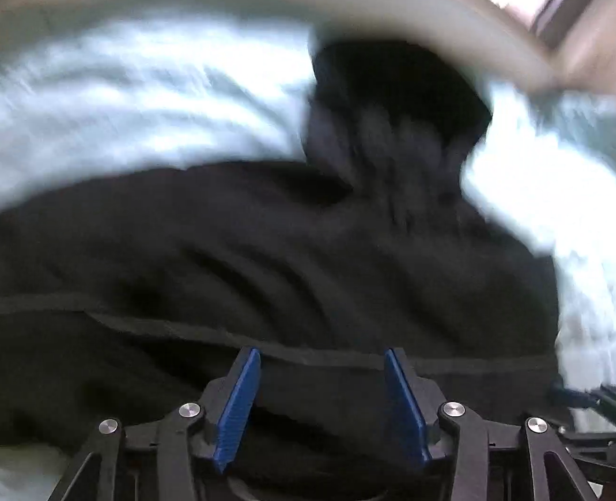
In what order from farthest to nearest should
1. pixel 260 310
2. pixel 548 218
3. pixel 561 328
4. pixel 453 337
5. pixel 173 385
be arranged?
pixel 548 218 > pixel 561 328 > pixel 453 337 > pixel 260 310 > pixel 173 385

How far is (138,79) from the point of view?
0.926 ft

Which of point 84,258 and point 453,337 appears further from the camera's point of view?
point 453,337

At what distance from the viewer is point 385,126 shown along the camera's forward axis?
1.034 ft

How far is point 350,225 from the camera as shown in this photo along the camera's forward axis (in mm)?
249

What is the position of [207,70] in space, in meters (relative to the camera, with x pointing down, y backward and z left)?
(-0.239, -0.318, 0.134)

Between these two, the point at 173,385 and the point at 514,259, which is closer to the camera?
the point at 173,385

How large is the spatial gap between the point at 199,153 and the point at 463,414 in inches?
10.78

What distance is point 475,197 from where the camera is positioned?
0.340 m

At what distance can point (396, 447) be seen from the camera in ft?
0.525

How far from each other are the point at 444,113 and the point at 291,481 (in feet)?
1.401

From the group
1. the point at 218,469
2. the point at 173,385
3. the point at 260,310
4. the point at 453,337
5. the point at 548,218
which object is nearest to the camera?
the point at 218,469

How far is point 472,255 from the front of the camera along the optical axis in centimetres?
28.2

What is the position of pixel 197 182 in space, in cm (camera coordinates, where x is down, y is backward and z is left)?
(-5.7, -22.7, 9.2)

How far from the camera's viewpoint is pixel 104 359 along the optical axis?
0.138 m

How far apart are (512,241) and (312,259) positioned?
0.930ft

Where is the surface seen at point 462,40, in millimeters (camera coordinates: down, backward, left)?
(-495, -477, -341)

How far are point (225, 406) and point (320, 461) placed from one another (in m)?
0.113

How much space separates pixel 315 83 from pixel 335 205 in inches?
7.24

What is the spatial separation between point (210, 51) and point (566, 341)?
0.644m

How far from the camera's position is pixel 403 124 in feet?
1.099

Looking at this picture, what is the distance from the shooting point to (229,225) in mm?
214

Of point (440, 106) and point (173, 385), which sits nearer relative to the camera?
point (173, 385)
